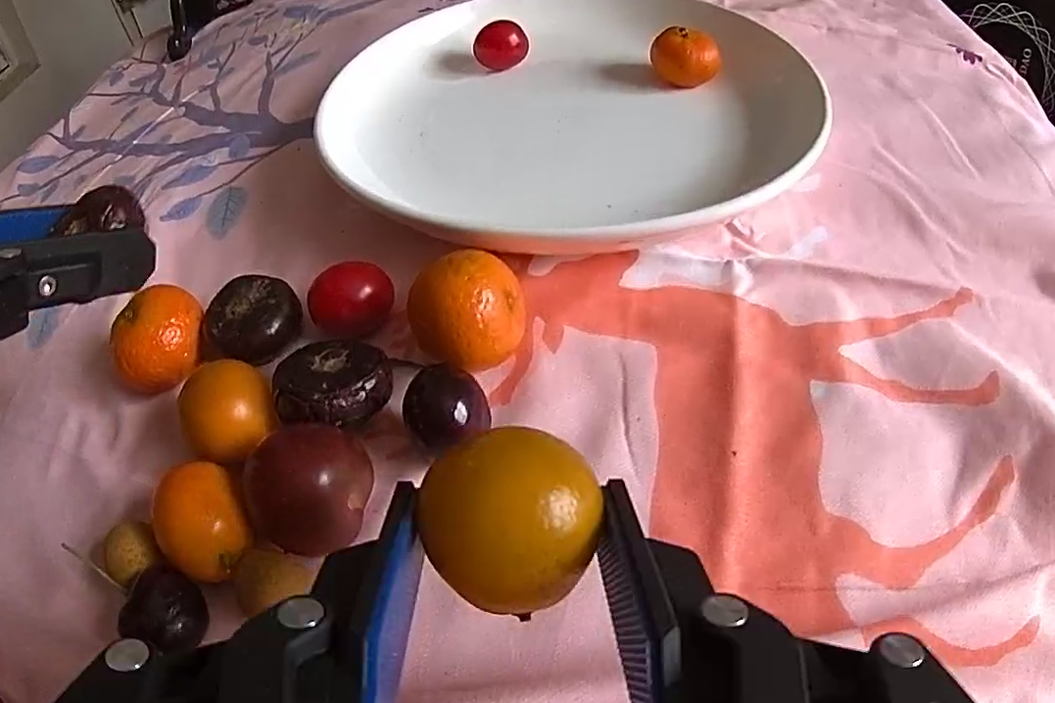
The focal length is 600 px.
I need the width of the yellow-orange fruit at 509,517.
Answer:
3.5 centimetres
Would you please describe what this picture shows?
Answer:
A gripper holds a round yellow-orange fruit above a pink patterned tablecloth, with assorted small fruits on the left and a white dish behind holding a red fruit and an orange one.
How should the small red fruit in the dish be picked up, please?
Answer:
Gently, with a light grip
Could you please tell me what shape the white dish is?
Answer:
Oval, with a raised rim
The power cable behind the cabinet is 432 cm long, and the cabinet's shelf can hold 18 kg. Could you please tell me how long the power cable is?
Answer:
432 cm
